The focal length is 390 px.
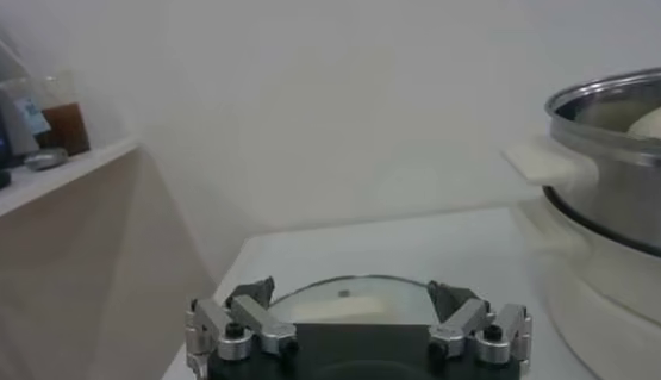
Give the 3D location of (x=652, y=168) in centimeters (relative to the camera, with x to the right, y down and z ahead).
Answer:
(18.8, -1.2, 22.3)

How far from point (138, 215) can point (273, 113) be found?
33.9 centimetres

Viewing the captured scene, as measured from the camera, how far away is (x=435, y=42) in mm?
575

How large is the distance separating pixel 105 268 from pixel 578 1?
3.114 feet

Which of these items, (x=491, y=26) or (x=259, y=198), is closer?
(x=491, y=26)

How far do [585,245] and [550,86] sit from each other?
0.376 metres

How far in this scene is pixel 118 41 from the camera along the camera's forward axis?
0.645m

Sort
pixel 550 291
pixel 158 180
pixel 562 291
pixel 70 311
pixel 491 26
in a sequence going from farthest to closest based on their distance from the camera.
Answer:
pixel 70 311 > pixel 158 180 > pixel 491 26 > pixel 550 291 > pixel 562 291

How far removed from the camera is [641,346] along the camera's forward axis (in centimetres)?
26.5

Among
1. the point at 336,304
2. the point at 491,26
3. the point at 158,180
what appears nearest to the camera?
the point at 336,304

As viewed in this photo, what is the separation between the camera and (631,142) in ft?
0.751

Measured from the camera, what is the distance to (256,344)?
14.5 cm

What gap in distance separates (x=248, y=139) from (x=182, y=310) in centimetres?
40.2

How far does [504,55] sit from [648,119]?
0.805ft

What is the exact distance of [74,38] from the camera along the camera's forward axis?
2.148 ft

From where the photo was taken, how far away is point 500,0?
544mm

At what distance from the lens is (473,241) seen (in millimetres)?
557

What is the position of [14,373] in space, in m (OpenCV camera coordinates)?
(-0.767, 0.445, 0.956)

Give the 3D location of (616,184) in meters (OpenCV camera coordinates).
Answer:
(0.185, -0.004, 0.247)

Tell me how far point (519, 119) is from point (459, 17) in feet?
0.589

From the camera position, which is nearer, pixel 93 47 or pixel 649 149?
pixel 649 149

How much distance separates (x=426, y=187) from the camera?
652mm
